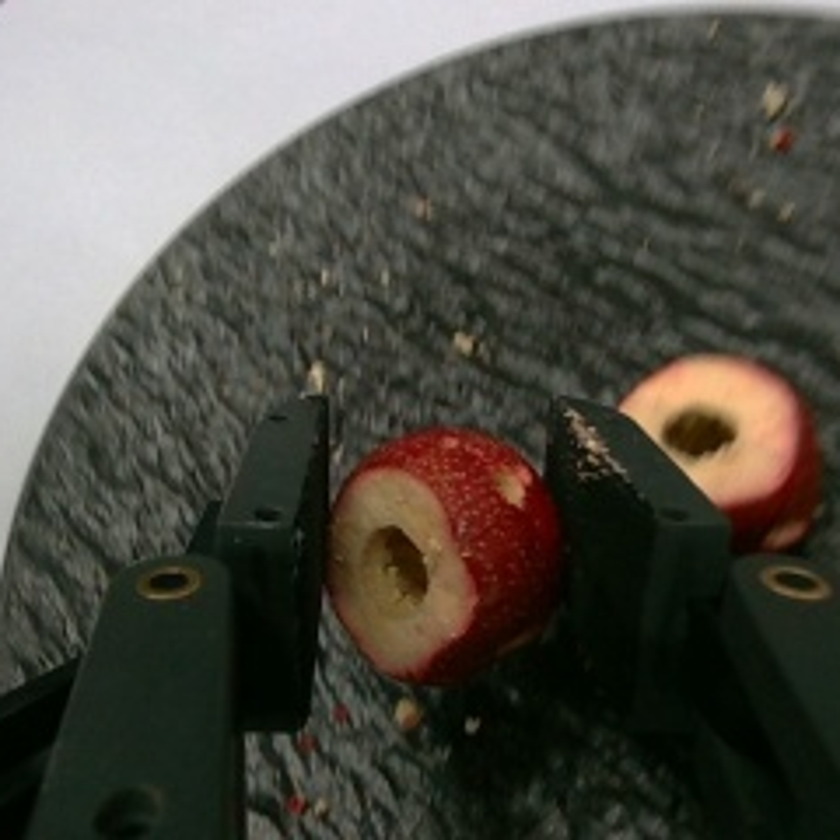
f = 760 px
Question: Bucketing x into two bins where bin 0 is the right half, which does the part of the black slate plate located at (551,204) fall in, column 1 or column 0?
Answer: column 0

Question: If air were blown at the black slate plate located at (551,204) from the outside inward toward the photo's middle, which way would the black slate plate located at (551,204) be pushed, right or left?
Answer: left

